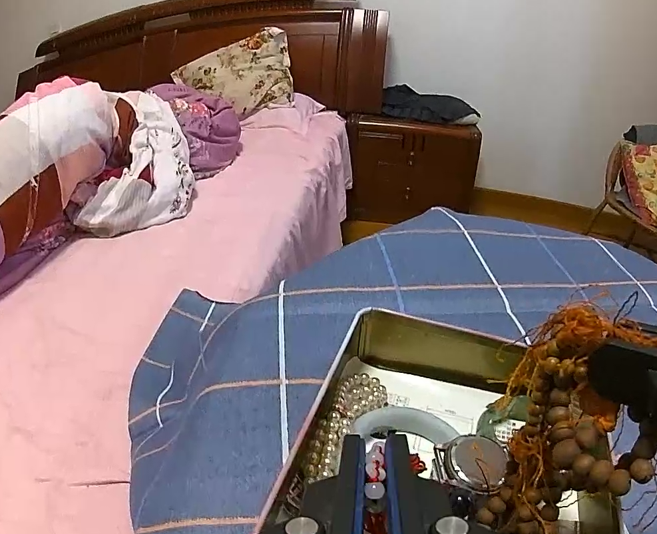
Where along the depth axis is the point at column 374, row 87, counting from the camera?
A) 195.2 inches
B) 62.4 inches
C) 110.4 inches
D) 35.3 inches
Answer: B
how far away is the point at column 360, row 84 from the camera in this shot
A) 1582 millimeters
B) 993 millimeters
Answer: A
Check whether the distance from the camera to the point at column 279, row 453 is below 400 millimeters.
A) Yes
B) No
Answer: A
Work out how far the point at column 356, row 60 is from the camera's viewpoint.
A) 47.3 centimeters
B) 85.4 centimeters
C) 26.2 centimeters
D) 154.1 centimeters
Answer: D
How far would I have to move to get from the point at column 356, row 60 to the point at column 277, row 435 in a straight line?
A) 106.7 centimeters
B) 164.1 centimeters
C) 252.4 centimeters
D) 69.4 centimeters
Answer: B
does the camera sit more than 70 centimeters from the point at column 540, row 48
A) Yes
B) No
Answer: A
